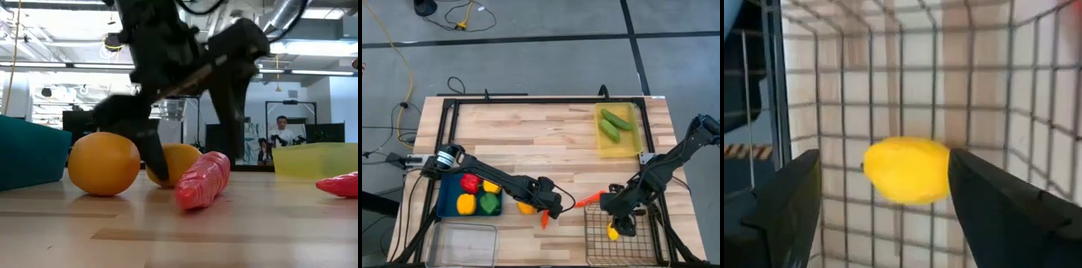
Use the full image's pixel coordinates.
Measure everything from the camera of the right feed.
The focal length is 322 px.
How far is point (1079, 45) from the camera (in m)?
0.20
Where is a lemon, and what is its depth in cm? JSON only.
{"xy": [906, 168], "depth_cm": 21.1}
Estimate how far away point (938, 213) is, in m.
0.25
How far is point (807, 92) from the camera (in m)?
0.29
